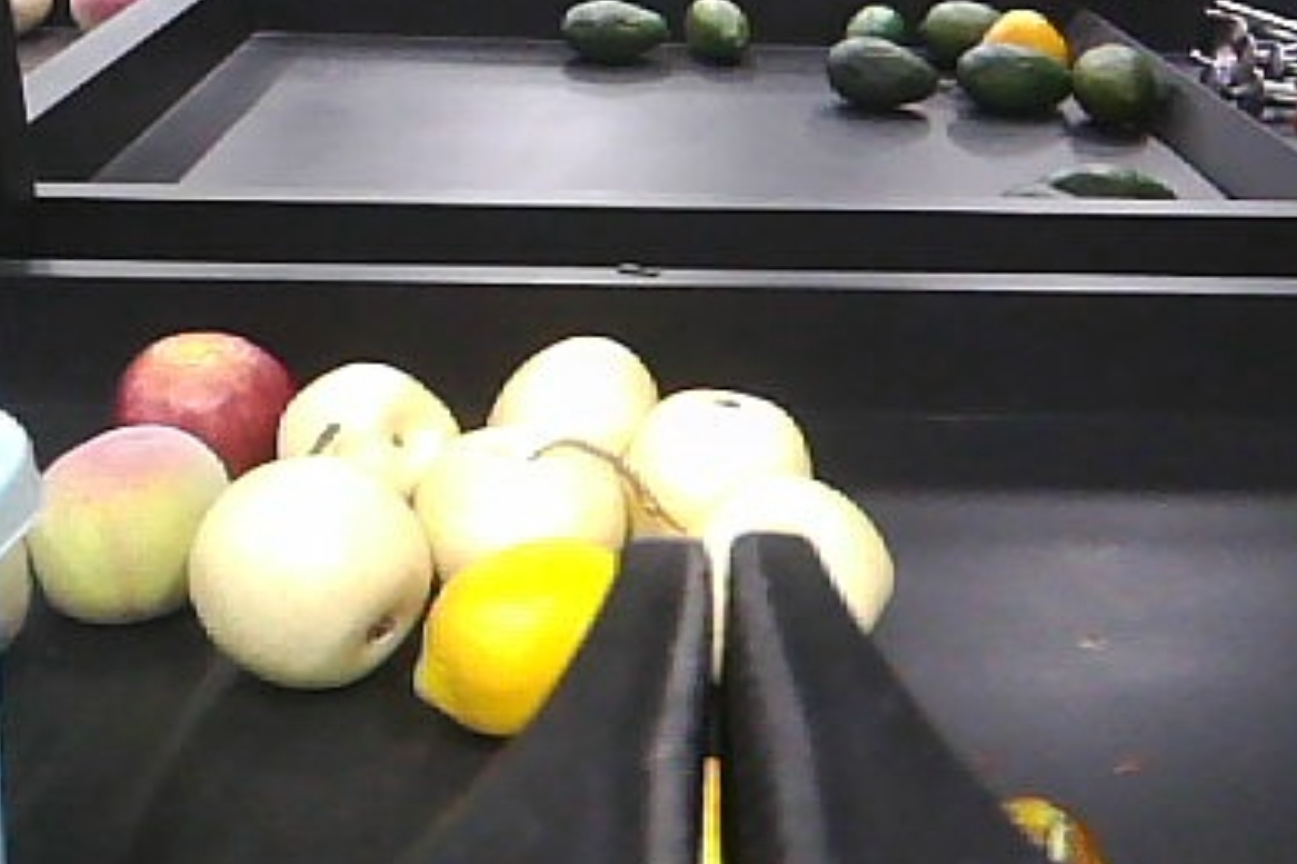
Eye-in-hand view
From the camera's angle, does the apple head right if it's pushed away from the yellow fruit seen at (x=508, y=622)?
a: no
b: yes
a
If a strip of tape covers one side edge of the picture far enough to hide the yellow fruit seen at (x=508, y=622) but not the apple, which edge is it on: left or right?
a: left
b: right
b
